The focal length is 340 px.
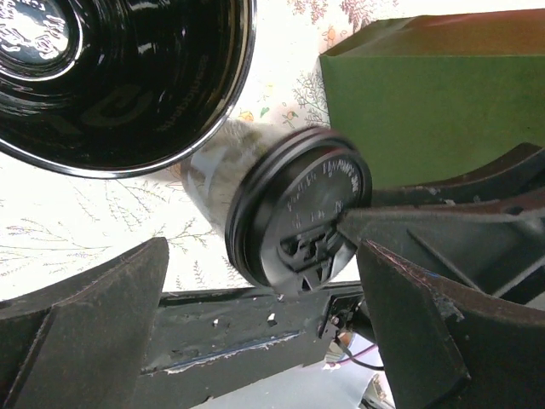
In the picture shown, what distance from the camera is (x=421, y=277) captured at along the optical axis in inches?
3.86

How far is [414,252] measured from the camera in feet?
0.577

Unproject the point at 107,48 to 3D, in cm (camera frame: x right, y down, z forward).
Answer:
(-7.2, -7.3, 15.1)

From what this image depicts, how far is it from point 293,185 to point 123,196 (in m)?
0.140

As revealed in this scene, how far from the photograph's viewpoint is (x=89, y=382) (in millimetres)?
84

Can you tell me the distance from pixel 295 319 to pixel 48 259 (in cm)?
31.8

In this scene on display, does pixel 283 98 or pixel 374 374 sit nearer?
pixel 283 98

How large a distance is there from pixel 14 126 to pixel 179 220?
0.187 metres

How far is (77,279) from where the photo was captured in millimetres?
95

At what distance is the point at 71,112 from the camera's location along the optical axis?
13.5 centimetres

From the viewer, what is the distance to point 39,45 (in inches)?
5.56

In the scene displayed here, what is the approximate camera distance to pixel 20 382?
0.207 ft

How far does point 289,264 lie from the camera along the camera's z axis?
0.158 m

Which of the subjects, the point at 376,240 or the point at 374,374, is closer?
the point at 376,240

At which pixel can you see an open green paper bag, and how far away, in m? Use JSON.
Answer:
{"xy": [427, 112], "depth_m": 0.280}

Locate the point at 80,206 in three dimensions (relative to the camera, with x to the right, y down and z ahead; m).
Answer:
(-0.116, -0.001, 0.208)

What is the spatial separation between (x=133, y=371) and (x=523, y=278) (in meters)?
0.177
